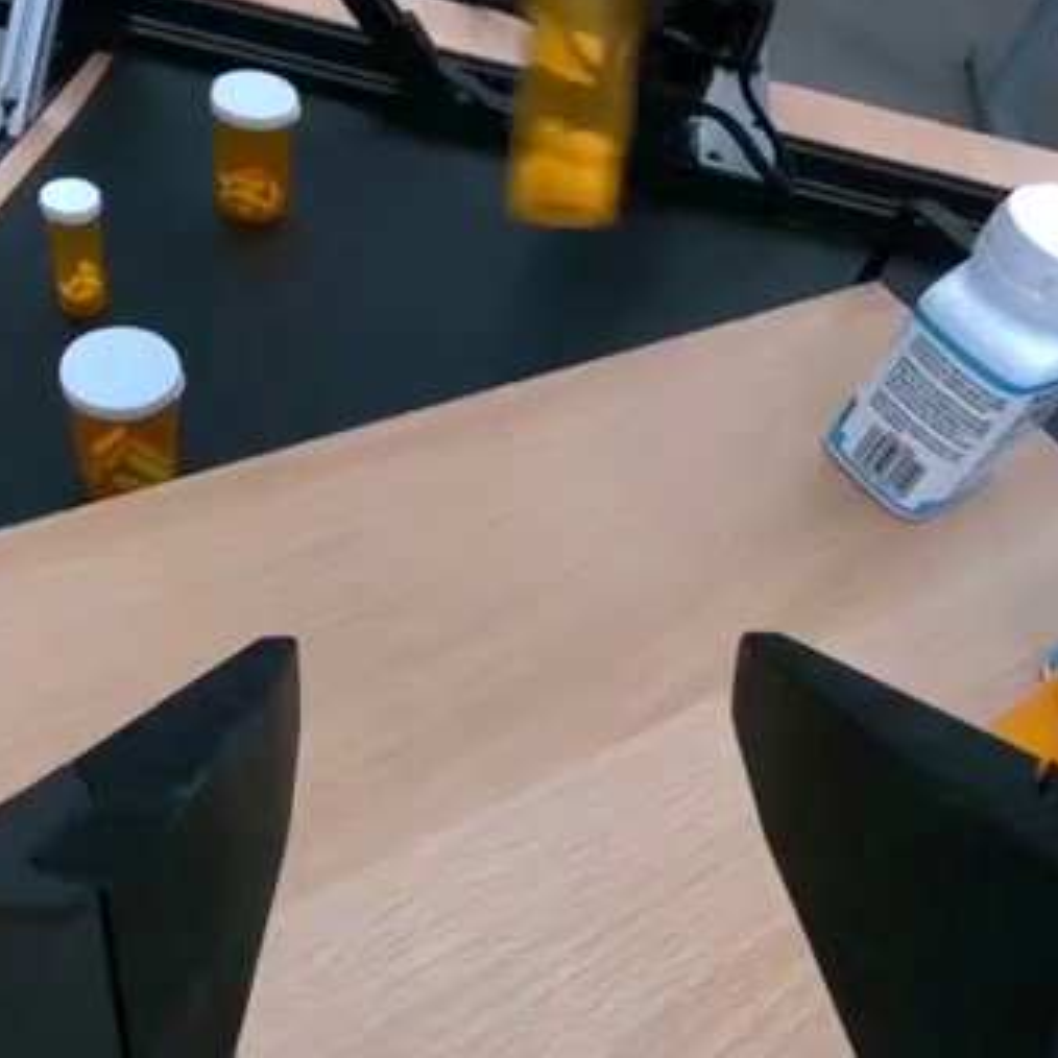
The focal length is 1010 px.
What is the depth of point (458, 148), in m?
0.643
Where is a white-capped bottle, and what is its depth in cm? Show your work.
Pixel: (1015, 323)
Opposite edges: (927, 289), (1057, 402)
Span in pixels = √((1057 - 927)² + (402 - 289)²) = 172 px
Actual span ≈ 4.2 cm
Distance from the camera = focal length · actual span / span in pixels = 1010 · 4.2 / 172 = 24.7 cm
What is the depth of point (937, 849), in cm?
7.1
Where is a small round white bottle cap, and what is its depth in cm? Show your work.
Pixel: (117, 367)
Opposite edges: (61, 374), (183, 374)
Span in pixels = 183 - 61 = 122 px
Actual span ≈ 4.5 cm
Distance from the camera = focal length · actual span / span in pixels = 1010 · 4.5 / 122 = 37.3 cm
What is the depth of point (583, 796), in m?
0.217
